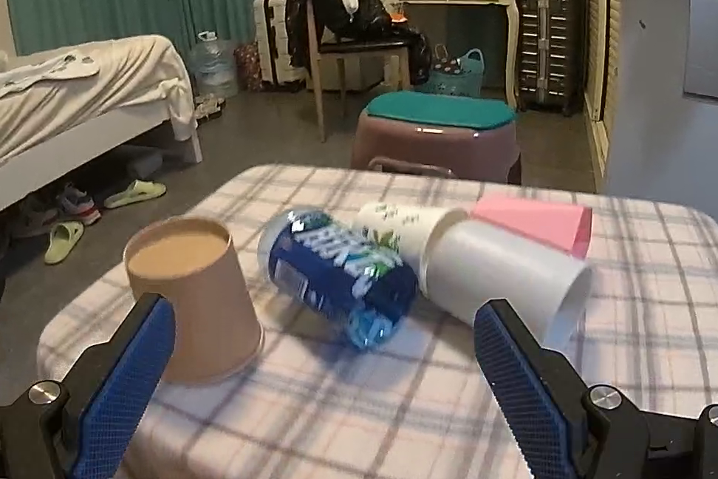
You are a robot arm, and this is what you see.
Operator: Suppose the tan paper cup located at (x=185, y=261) and the blue-labelled bottle located at (x=361, y=284) swapped spots. In the image, which side of the tan paper cup would the blue-labelled bottle located at (x=361, y=284) then be on: left or right? Return JSON.
Robot: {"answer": "left"}
Operator: In pixel coordinates, is x of the blue-labelled bottle located at (x=361, y=284) minus x of the tan paper cup positive or negative? Return JSON.
Robot: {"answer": "positive"}
